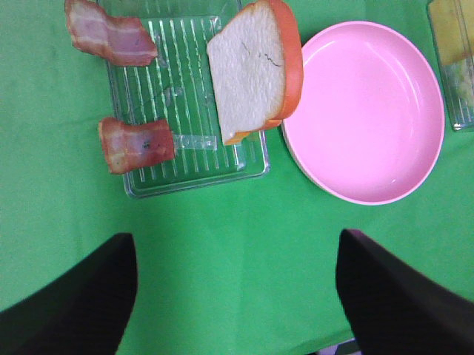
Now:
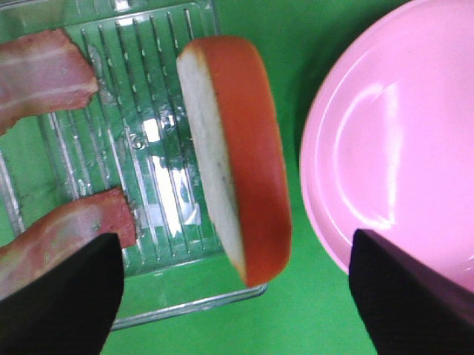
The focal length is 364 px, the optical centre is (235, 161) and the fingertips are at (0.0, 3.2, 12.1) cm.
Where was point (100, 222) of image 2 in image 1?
[150, 142]
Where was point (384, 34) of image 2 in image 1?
[324, 42]
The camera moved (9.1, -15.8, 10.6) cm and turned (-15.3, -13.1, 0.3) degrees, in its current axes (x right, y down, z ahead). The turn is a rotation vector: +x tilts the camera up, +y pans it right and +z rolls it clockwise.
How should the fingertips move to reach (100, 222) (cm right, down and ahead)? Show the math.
Same point in image 1: (150, 142)
Lens distortion: small
Without the rotation = (150, 142) rotated by (15.3, 13.1, -0.3) degrees = (233, 42)
Shift in y = 42 - 222 = -180 px
Pixels from centre = 42 - 161 = -119 px
Depth = (focal length * move down - pixels from centre * move ahead) / shift = (364 * (-15.8) - (-119) * 10.6) / (-180) = (-5751.2 - (-1261.4)) / (-180) = -4489.8 / (-180) = 24.9 cm
Right of the camera = (x - centre x) * depth / focal length = (100 - 235) * 24.9 / 364 = -9.2 cm
Down from the camera = (y - centre y) * depth / focal length = (222 - 161) * 24.9 / 364 = 4.2 cm
From the fingertips = (right, down, depth) - fingertips = (-9.2, 4.2, 24.9) - (0.0, 3.2, 12.1) = (-9.2, 1.0, 12.8) cm
Would the fingertips close on that exact spot? no
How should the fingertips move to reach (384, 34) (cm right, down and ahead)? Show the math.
Same point in image 1: (324, 42)
Lens distortion: small
Without the rotation = (324, 42) rotated by (15.3, 13.1, -0.3) degrees = (440, -99)
Shift in y = -99 - 34 = -133 px
Pixels from centre = -99 - 161 = -260 px
Depth = (focal length * move down - pixels from centre * move ahead) / shift = (364 * (-15.8) - (-260) * 10.6) / (-133) = (-5751.2 - (-2756)) / (-133) = -2995.2 / (-133) = 22.5 cm
Right of the camera = (x - centre x) * depth / focal length = (384 - 235) * 22.5 / 364 = 9.2 cm
Down from the camera = (y - centre y) * depth / focal length = (34 - 161) * 22.5 / 364 = -7.9 cm
From the fingertips = (right, down, depth) - fingertips = (9.2, -7.9, 22.5) - (0.0, 3.2, 12.1) = (9.2, -11.1, 10.4) cm
Would the fingertips close on that exact spot? no
